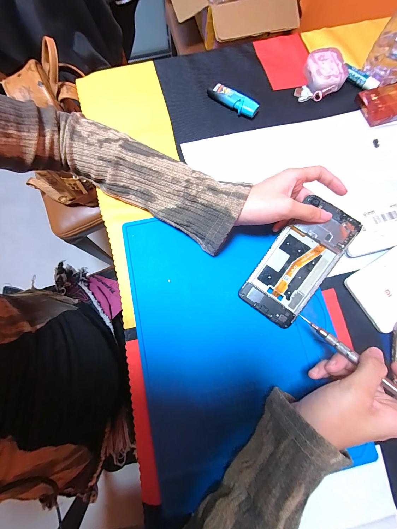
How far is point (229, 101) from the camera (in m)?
0.33
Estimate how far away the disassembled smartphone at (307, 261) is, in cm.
25.7
